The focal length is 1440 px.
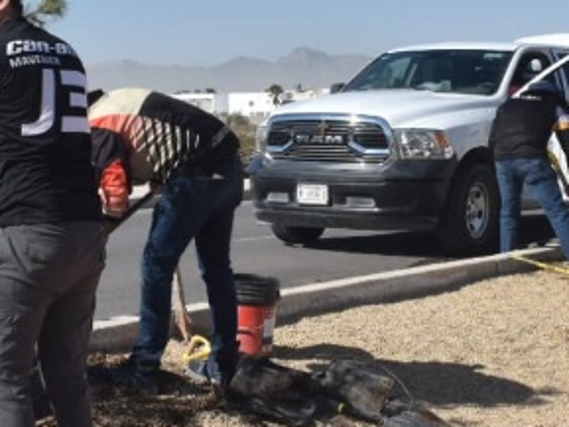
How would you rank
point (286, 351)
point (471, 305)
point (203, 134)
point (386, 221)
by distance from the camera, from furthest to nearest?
point (386, 221), point (471, 305), point (286, 351), point (203, 134)

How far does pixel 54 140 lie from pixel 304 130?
8.66 m

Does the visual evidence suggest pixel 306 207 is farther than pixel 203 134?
Yes

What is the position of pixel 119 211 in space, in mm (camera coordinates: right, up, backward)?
(-702, 8, -6100)

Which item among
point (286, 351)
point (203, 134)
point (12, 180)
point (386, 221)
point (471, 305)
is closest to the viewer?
point (12, 180)

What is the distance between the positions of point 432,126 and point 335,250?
1.97 metres

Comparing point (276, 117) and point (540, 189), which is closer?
point (540, 189)

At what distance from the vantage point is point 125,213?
6.21 meters

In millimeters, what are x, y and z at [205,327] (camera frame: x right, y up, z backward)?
(-442, -641, -8063)

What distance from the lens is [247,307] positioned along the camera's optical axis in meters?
7.32

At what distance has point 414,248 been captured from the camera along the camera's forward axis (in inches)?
550

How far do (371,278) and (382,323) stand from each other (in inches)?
35.9

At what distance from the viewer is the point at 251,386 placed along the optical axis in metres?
6.62

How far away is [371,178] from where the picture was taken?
12.6 m

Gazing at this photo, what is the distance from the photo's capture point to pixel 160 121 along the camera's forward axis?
21.2 ft

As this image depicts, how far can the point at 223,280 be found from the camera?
272 inches

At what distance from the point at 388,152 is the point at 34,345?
26.9ft

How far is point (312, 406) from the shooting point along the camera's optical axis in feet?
21.9

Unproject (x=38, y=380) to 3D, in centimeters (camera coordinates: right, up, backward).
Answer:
(-89, -61, -520)

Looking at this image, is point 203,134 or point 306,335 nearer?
point 203,134

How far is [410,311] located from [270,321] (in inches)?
87.5

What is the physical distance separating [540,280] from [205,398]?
4.97 m

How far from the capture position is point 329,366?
704cm
